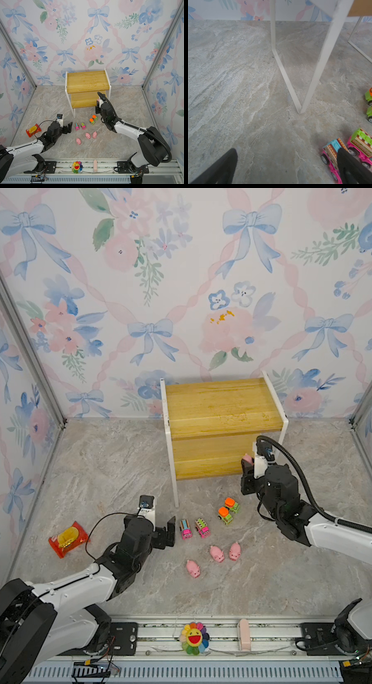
What distance is the pink truck located at (x=331, y=153) from the robot's fingertips, in m? Leave out the unit.
0.078

